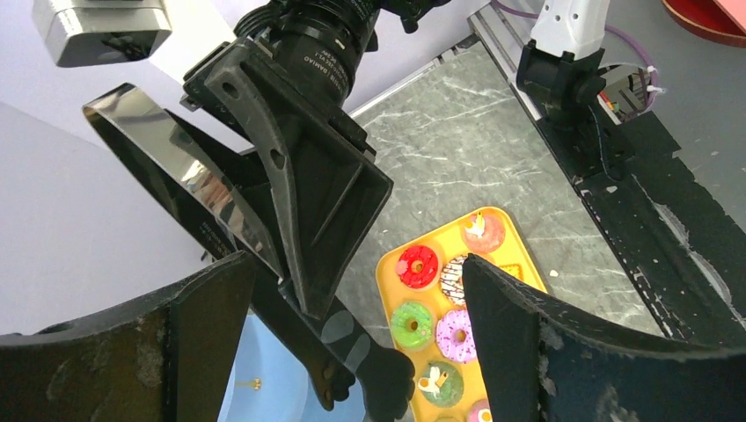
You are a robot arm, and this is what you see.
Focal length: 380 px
> Sideways adjustment for the yellow tray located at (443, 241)?
right 11.2 centimeters
> Tell me whether the jaws would still fall short of the yellow tray once pushed 18 centimeters along their axis. Yes or no?
yes
